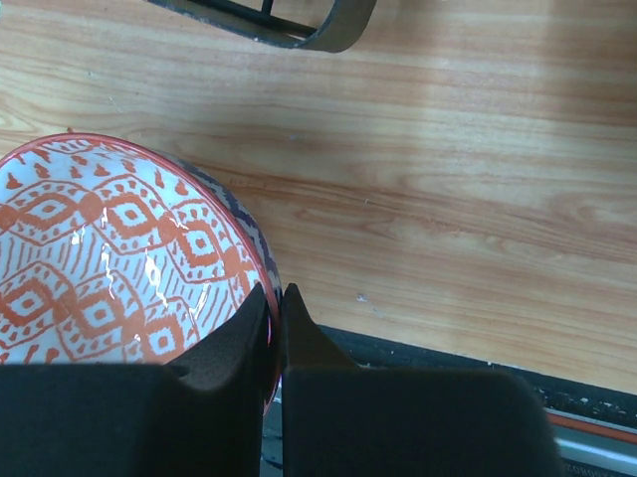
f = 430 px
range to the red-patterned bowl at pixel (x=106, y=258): 16.9 centimeters
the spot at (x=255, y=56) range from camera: 16.1 centimeters
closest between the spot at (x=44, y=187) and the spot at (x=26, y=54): the spot at (x=44, y=187)
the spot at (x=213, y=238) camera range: 16.4 centimeters
